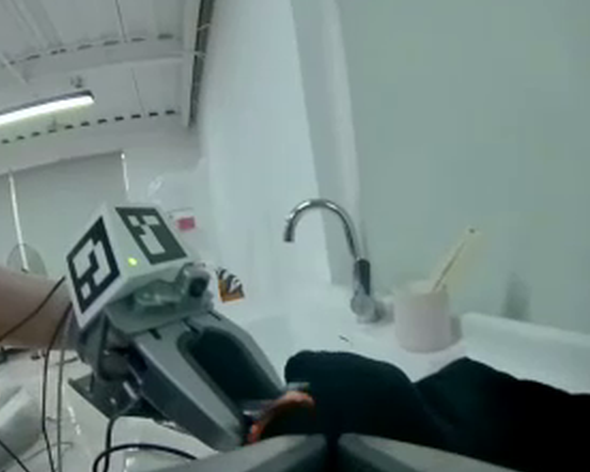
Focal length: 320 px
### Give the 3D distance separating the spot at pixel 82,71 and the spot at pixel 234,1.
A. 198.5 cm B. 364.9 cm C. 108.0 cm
A. 198.5 cm

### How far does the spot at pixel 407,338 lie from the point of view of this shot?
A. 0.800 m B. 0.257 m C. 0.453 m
C. 0.453 m

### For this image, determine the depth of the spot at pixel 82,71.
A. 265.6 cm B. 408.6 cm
A. 265.6 cm

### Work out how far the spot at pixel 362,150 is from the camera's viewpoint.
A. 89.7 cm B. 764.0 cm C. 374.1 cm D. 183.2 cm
A. 89.7 cm

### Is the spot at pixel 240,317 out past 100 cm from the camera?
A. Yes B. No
B. No

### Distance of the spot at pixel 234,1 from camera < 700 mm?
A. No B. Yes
A. No

